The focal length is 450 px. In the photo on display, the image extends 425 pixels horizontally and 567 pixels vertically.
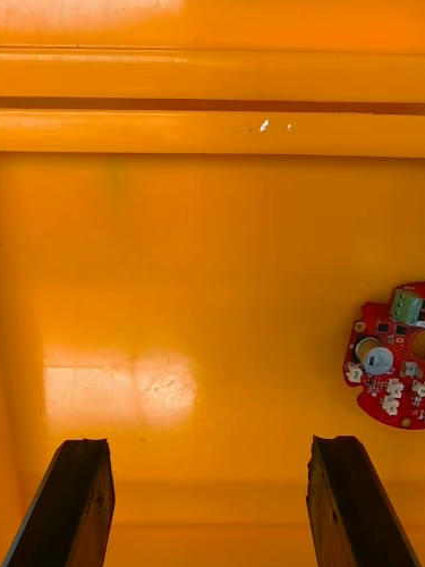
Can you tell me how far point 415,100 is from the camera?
149 mm

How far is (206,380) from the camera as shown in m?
0.276

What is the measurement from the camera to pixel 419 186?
227 mm

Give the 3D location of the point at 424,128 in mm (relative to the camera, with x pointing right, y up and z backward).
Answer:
(76, 55, -154)

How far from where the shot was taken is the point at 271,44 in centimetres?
19.8

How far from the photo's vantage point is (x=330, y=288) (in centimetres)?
25.1

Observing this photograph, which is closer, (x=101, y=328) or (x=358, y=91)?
(x=358, y=91)

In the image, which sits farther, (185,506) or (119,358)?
(185,506)

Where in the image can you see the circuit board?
(421, 355)

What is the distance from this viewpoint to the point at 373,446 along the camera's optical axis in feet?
0.981

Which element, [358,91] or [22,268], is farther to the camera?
[22,268]

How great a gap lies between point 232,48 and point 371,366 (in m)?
0.176

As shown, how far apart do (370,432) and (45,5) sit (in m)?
0.302

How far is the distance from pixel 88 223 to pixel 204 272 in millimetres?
67

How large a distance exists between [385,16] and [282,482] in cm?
28.3

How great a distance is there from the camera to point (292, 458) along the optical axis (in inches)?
11.90

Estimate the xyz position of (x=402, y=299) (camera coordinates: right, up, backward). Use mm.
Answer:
(103, -9, -242)

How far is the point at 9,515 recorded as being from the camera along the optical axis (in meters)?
0.300
